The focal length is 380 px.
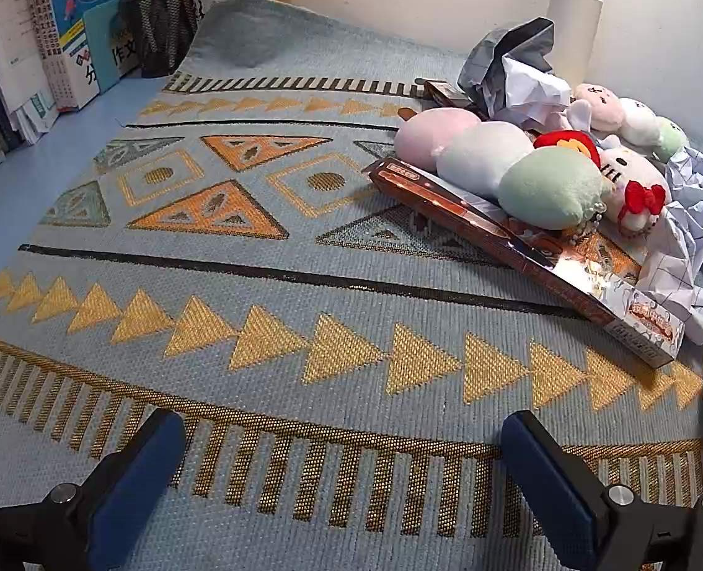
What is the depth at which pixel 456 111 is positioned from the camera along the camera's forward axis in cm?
18.5

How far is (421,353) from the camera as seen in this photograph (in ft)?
0.43

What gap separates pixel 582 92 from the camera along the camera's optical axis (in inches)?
8.52

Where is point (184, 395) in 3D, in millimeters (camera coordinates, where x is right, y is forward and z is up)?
(-57, 117, -37)

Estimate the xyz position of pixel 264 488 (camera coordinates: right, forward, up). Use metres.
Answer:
(-0.026, 0.099, -0.060)

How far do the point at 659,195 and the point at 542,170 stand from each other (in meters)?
0.09

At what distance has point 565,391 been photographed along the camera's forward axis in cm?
12.1

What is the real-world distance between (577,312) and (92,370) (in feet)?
0.65

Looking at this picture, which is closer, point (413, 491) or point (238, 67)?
point (413, 491)

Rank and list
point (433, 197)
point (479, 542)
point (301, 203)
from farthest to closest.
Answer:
1. point (301, 203)
2. point (433, 197)
3. point (479, 542)

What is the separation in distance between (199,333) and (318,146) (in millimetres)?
133

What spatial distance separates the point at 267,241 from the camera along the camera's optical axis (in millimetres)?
163

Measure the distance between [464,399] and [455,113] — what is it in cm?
14.4

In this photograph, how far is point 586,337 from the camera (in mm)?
135

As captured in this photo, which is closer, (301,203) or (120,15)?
(301,203)

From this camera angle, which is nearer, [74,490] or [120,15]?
[74,490]

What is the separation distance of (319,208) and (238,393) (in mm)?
96

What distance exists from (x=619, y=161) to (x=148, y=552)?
0.881ft

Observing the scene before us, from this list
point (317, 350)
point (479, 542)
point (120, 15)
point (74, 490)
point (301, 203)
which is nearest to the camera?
point (74, 490)

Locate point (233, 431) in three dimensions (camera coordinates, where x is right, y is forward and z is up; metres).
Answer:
(-0.037, 0.110, -0.046)

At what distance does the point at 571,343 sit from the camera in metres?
0.13

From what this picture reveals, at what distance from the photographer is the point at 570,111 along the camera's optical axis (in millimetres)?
196

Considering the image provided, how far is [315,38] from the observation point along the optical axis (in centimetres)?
30.7
